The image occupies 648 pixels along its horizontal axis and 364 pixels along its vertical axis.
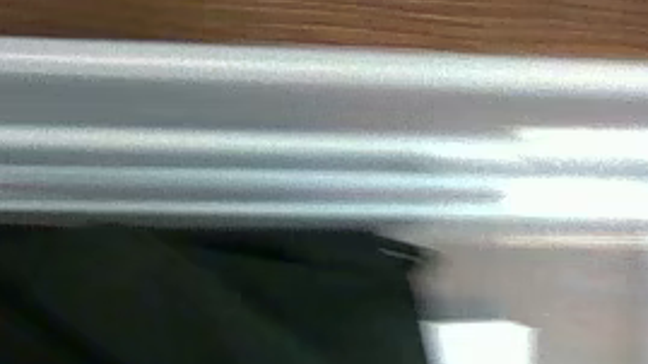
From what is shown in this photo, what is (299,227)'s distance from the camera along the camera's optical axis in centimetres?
19.9

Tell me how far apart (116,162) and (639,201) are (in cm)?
13.6

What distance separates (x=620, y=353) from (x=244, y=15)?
132 millimetres

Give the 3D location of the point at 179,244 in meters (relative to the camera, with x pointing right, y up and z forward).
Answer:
(-0.036, -0.016, 0.196)

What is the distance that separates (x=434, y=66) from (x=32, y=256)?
0.111 meters

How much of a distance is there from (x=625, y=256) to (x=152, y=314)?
12.4cm

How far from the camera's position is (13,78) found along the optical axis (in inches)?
7.76

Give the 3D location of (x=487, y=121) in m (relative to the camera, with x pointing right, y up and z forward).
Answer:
(0.043, 0.015, 0.205)

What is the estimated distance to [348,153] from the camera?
0.661 feet

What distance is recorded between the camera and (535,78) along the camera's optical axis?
0.207m

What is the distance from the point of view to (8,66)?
197mm

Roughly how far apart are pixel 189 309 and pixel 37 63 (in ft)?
0.230

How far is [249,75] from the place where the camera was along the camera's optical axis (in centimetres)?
20.1

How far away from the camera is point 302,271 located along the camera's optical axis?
0.651 ft

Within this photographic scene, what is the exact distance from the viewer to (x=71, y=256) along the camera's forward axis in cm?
19.4

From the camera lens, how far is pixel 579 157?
20.6 centimetres

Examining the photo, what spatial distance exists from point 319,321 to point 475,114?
0.067 meters

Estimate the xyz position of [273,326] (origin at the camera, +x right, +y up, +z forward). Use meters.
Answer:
(-0.013, -0.036, 0.195)
